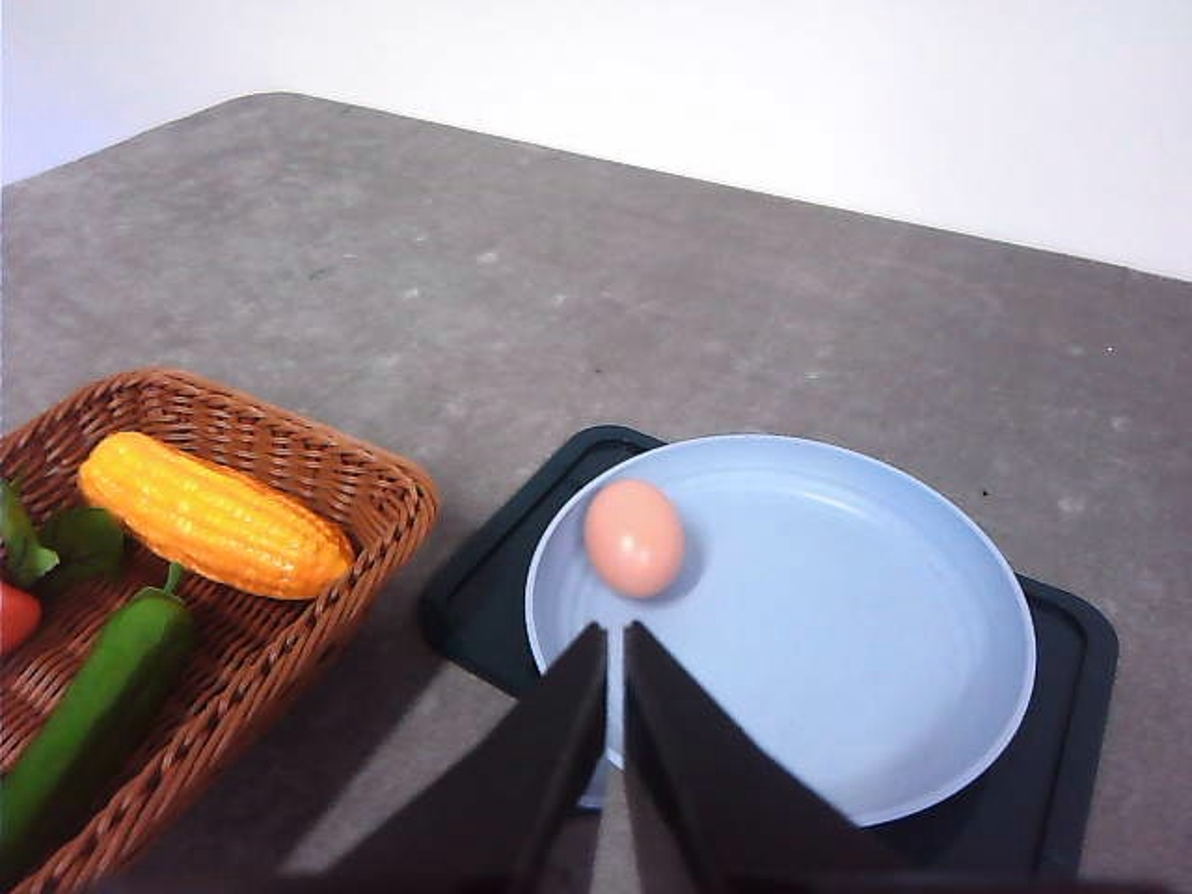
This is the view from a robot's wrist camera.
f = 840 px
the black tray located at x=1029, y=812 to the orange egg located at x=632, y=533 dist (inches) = 6.9
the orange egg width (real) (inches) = 1.7
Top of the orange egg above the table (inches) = 1.9
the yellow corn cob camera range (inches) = 13.5
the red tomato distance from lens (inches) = 13.2
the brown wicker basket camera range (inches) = 13.7
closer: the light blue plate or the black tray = black tray
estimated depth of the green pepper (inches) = 12.0
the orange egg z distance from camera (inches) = 13.8
